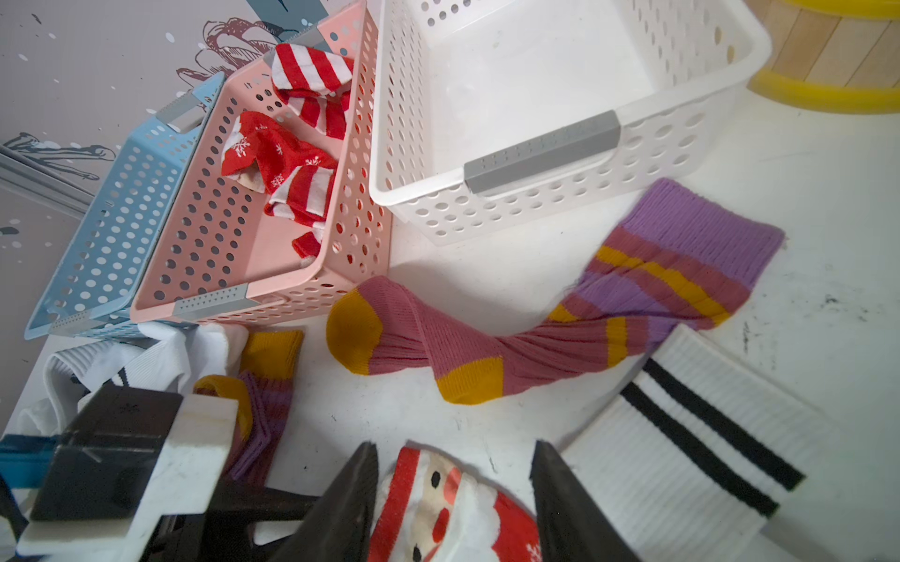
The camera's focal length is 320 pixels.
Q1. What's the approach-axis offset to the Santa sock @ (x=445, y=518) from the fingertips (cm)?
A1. 4.5

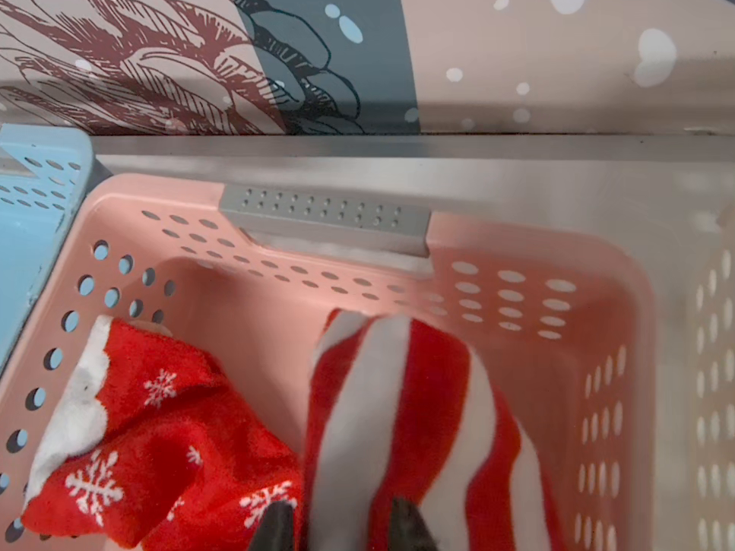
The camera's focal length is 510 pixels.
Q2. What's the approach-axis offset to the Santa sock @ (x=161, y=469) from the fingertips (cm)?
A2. 7.3

